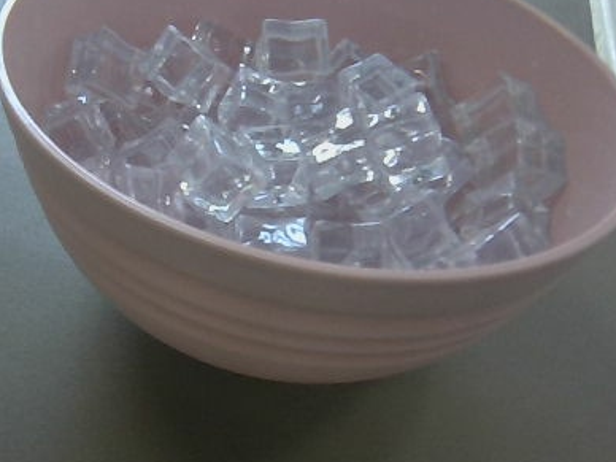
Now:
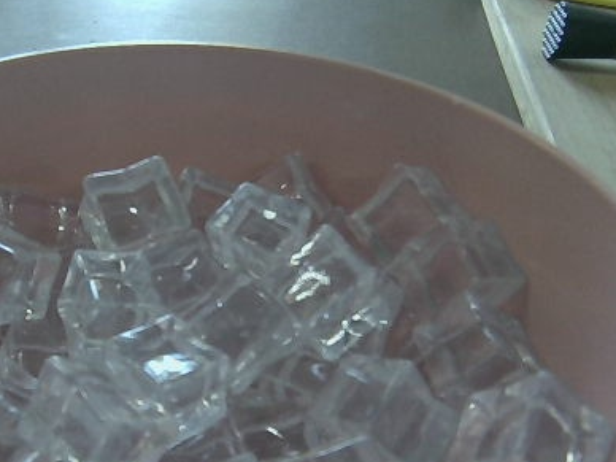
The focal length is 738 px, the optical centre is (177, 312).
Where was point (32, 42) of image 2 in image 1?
out of view
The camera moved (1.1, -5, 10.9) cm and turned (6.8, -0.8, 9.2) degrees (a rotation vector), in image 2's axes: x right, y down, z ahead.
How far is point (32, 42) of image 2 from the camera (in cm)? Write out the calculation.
Same point in image 1: out of view, so can't triangulate
Estimated depth ~ 48.4 cm
